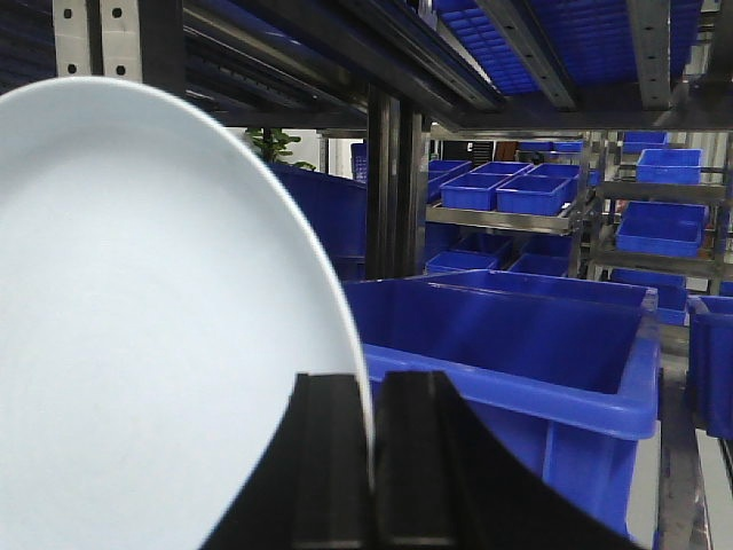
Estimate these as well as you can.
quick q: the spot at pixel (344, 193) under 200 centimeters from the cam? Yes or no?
yes

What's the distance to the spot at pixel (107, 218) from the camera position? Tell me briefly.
That's 15.8 centimeters.

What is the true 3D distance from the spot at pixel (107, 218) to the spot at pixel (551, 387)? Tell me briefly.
Around 21.5 centimeters, point to point.

